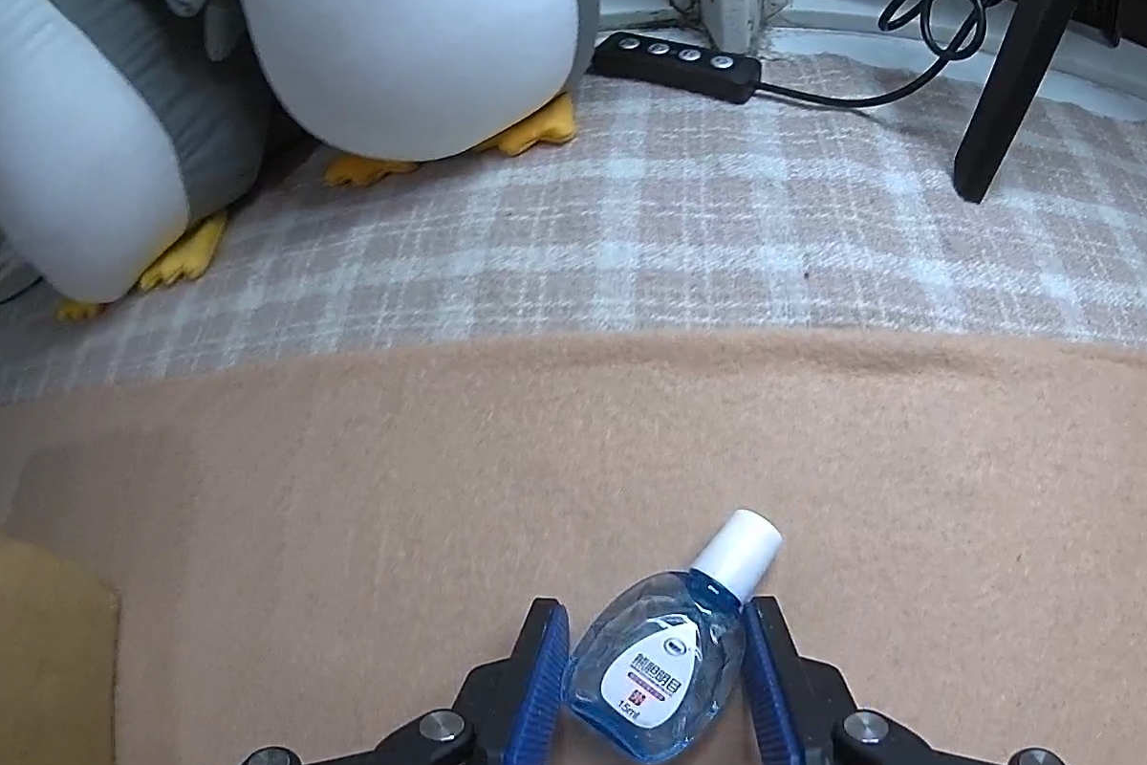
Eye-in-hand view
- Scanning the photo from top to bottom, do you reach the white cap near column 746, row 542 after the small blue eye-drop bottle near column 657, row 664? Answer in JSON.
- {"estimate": "no"}
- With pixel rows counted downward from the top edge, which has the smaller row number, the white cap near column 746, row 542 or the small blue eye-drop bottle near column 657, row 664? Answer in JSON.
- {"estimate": "the white cap"}
